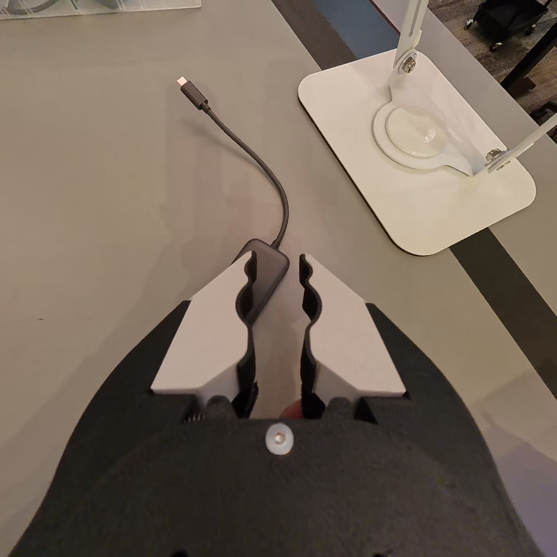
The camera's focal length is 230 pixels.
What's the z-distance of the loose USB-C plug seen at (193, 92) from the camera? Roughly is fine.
8 inches.
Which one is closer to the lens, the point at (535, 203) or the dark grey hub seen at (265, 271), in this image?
Going with the dark grey hub seen at (265, 271).
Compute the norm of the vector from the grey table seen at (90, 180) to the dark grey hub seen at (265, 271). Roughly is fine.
The distance is about 7 inches.
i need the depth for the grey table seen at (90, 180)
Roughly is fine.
8 inches from the camera.
